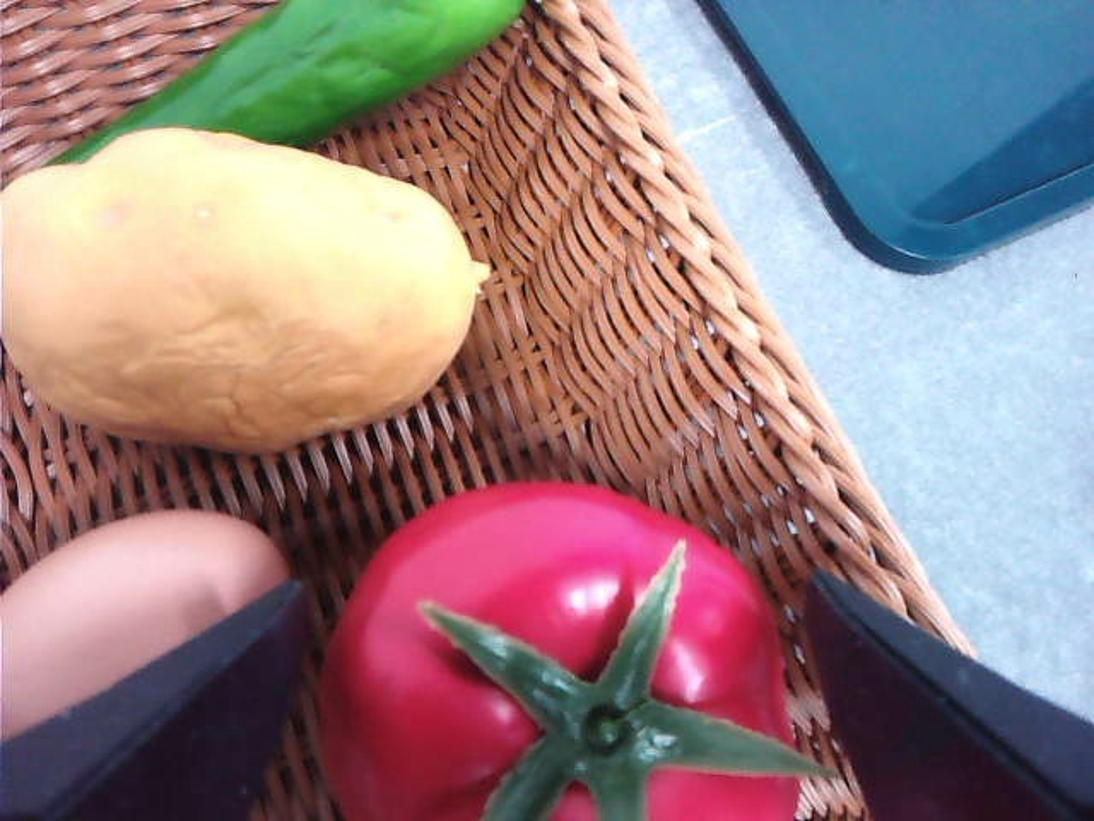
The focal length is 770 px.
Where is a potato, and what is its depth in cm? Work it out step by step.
Location: (231, 291)
Opposite edges: (215, 449), (257, 142)
Span in the image = √((257 - 215)² + (449 - 142)²) = 310 px
True span ≈ 6.2 cm
Depth = focal length · true span / span in the image = 770 · 6.2 / 310 = 15.4 cm
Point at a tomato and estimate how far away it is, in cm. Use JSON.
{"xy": [556, 657], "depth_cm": 11.4}
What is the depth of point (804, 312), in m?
0.23
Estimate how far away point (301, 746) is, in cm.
17.5
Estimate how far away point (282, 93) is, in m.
0.18
